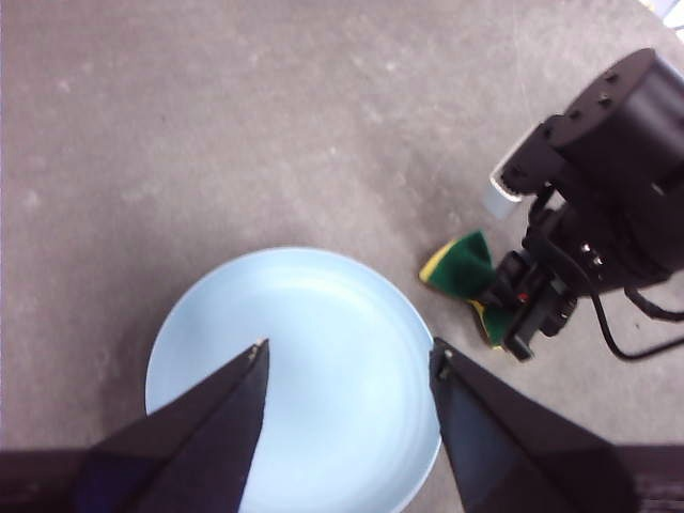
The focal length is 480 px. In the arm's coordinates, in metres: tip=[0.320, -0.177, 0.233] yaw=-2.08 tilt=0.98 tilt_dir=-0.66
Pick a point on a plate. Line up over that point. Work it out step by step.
Plate: pixel (348, 345)
Where the gripper would land: (273, 490)
Offset right in the picture ~ 0.048 m
Offset up in the picture ~ 0.101 m
Picture right, in the arm's axes = (cos(yaw), sin(yaw)) = (cos(-2.08), sin(-2.08)) = (-0.487, -0.873)
Picture up, in the arm's axes = (-sin(yaw), cos(yaw)) = (0.873, -0.487)
Move = offset right * picture right + offset up * picture up = 0.048 * (-0.487, -0.873) + 0.101 * (0.873, -0.487) = (0.065, -0.091) m
Goal = tip + move = (0.320, -0.177) + (0.065, -0.091) = (0.385, -0.268) m
Distance to move = sqrt(0.065**2 + (-0.091)**2) = 0.112 m
Lined up before moving (within 0.02 m)? 0.112 >= 0.02, so no
